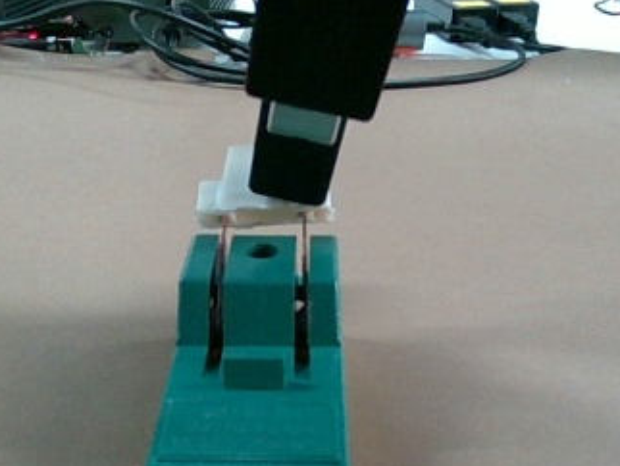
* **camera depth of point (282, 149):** 19.6 centimetres
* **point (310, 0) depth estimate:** 16.7 centimetres
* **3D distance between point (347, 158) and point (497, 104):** 14.0 centimetres
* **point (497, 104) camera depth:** 49.3 centimetres
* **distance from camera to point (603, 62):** 59.9 centimetres
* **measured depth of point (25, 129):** 44.8 centimetres
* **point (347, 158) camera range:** 40.4 centimetres
